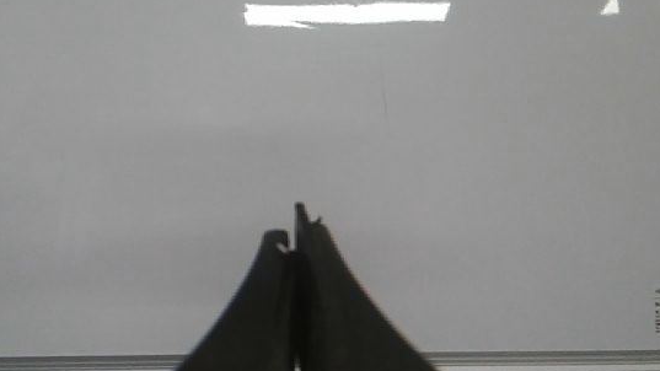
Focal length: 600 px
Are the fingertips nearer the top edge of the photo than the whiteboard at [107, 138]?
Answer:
No.
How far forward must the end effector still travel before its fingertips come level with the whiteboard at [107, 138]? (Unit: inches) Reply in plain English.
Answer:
Approximately 8.9 inches.
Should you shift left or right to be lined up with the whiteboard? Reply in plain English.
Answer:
Looks like left.
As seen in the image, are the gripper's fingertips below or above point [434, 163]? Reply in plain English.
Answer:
In the image, the gripper's fingertips are below point [434, 163].
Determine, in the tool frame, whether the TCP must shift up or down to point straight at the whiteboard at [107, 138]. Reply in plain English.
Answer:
The gripper should go down.
